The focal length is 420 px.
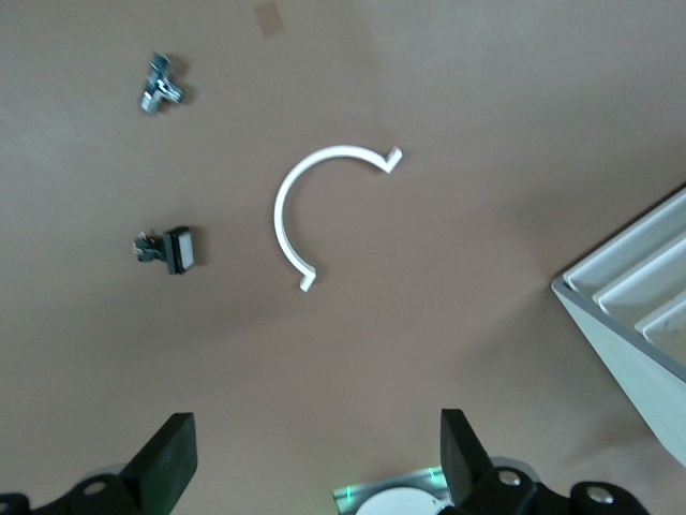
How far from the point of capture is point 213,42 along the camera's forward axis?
0.43 meters

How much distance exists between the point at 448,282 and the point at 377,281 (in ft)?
0.30

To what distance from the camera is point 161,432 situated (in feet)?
0.44

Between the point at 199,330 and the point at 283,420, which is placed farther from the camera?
the point at 283,420

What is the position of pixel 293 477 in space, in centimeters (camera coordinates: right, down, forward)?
(-8.0, 32.3, 61.9)

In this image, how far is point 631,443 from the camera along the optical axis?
645 millimetres

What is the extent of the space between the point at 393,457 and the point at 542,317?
299mm

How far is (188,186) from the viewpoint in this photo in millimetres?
473

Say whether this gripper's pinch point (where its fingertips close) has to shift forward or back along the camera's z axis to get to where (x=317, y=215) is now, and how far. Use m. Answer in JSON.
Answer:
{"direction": "forward", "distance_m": 0.331}

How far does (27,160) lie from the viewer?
0.45 metres

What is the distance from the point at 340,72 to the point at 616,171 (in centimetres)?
35.6

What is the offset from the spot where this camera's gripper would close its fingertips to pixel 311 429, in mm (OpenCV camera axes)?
(-40, 177, 428)

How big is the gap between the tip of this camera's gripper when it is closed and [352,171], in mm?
360

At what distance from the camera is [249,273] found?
512mm

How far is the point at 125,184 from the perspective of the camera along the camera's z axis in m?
0.47

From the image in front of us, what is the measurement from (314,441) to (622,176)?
0.54 m

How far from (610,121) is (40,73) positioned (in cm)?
63.1

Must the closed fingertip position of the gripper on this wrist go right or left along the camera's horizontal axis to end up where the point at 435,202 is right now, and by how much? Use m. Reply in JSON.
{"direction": "right", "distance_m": 0.118}

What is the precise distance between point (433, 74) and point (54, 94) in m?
0.41

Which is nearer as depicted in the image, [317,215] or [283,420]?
[317,215]

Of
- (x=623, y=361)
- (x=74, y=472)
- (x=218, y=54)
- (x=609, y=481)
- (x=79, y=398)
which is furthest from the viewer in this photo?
(x=609, y=481)

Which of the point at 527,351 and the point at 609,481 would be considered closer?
the point at 527,351

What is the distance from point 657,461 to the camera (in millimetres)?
661

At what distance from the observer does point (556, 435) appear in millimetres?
629

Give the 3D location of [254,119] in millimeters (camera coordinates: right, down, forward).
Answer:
(-101, -157, 456)

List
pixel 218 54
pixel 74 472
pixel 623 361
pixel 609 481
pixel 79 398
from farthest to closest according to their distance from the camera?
pixel 609 481
pixel 74 472
pixel 79 398
pixel 623 361
pixel 218 54

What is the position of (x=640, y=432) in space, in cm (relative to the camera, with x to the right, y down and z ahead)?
(45.8, 26.5, 64.1)
